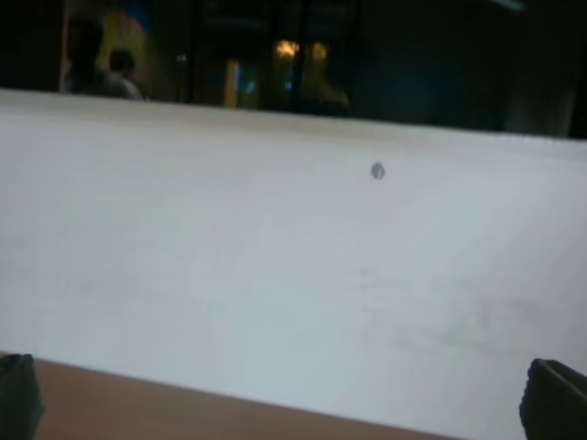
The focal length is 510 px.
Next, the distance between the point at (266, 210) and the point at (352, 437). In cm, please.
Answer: 30.6
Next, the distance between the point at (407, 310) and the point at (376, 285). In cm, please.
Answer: 5.1
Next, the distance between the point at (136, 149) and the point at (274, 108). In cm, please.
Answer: 19.7
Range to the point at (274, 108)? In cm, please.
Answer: 66.6
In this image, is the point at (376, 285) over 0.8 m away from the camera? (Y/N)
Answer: N
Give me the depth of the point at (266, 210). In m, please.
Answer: 0.672
